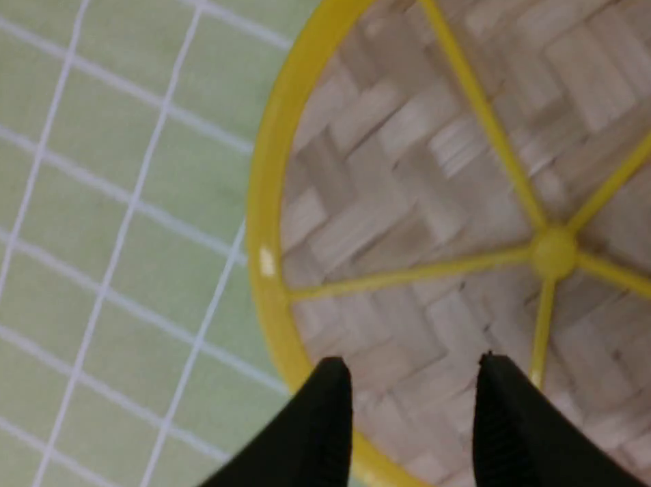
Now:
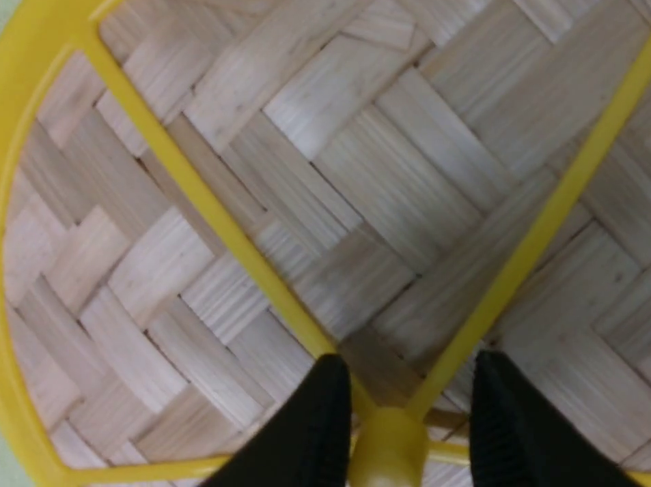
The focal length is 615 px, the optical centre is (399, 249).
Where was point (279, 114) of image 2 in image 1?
[525, 22]
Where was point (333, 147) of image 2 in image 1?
[556, 44]
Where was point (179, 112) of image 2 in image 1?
[462, 17]
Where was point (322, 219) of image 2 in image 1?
[537, 89]
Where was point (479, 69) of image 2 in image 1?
out of view
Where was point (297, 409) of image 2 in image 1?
on the gripper
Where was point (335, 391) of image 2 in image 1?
on the gripper
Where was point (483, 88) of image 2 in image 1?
out of view
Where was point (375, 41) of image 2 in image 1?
out of view
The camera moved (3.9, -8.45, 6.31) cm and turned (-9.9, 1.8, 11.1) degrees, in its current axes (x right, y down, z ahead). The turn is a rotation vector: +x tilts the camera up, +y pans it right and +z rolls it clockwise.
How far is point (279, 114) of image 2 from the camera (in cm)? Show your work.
Same point in image 1: (525, 22)
Lens distortion: small
Without the rotation = (525, 22) rotated by (9.9, -1.8, -11.1) degrees = (455, -127)
Shift in y = -127 - 114 = -241 px
Pixels from centre = -127 - 249 = -376 px
Depth = (focal length × move down - pixels from centre × move ahead) / shift = (615 × (-8.45) - (-376) × 6.31) / (-241) = (-5196.75 - (-2372.56)) / (-241) = -2824.19 / (-241) = 11.7 cm
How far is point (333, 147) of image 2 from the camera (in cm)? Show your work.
Same point in image 1: (556, 44)
Lens distortion: small
Without the rotation = (556, 44) rotated by (9.9, -1.8, -11.1) degrees = (491, -108)
Shift in y = -108 - 147 = -255 px
Pixels from centre = -108 - 249 = -357 px
Depth = (focal length × move down - pixels from centre × move ahead) / shift = (615 × (-8.45) - (-357) × 6.31) / (-255) = (-5196.75 - (-2252.67)) / (-255) = -2944.08 / (-255) = 11.5 cm
